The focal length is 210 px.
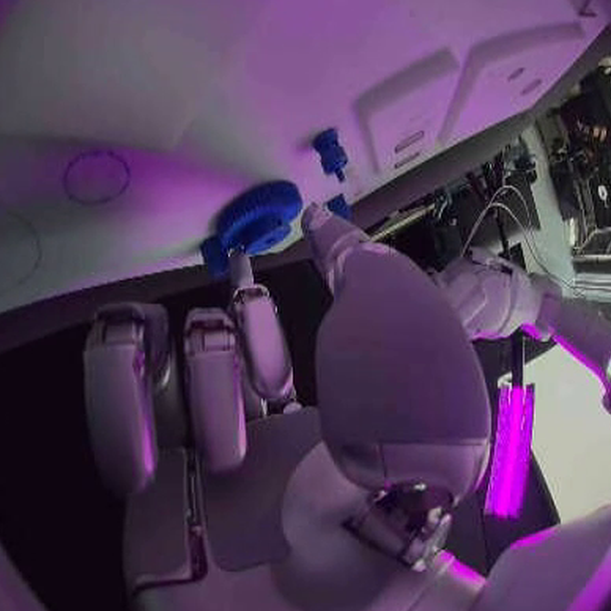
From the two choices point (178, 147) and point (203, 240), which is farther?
point (203, 240)

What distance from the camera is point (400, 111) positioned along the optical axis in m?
0.083

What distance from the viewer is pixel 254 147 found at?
80 mm

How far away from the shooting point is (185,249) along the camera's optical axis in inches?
5.34

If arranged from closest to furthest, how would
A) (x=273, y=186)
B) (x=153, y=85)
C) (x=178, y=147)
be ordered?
1. (x=153, y=85)
2. (x=178, y=147)
3. (x=273, y=186)

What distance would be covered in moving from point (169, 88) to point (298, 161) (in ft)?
0.262

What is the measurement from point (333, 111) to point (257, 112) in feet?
0.120

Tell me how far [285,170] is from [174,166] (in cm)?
6.4

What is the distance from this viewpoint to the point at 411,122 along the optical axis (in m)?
0.096

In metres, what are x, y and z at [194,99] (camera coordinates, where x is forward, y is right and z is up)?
(0.045, -0.032, 0.047)

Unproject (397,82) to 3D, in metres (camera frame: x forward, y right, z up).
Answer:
(0.069, 0.042, 0.078)

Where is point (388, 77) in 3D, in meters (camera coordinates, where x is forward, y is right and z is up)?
(0.067, 0.036, 0.077)

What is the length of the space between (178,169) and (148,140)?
0.020 m

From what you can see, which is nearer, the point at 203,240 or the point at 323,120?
the point at 323,120

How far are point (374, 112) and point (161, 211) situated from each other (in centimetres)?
10.8

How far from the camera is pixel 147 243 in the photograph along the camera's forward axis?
0.100 meters

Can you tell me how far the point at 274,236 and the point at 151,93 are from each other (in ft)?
0.355

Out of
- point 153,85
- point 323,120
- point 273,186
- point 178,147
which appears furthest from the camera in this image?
point 273,186

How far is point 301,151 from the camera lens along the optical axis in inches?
3.96

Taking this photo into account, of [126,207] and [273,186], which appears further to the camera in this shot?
[273,186]

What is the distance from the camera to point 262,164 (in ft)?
0.311

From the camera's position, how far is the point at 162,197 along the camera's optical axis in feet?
0.250

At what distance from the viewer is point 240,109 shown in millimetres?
57
